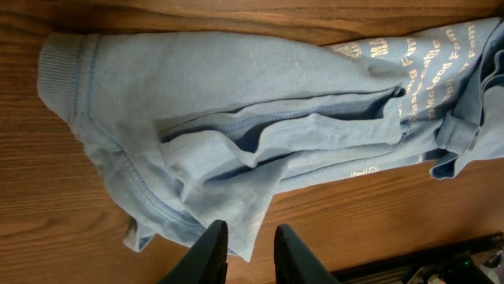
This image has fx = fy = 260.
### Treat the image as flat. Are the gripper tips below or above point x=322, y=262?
Above

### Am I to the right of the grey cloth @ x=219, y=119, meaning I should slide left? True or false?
True

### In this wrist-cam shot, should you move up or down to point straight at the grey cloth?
Up

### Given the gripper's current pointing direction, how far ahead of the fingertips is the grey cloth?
9.1 centimetres

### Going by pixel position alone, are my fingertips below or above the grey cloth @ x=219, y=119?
Below

